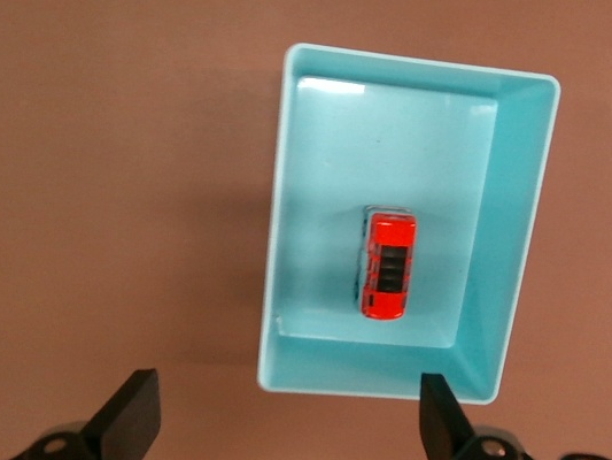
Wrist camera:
[INFO] point 314,334 vs the box at 506,243 farther: point 314,334
[INFO] point 168,12 distance to camera (cm): 45
[INFO] closer to camera (point 500,33 vs point 233,420): point 500,33
[INFO] bus pixel: 389,265
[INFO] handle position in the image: No handle in view
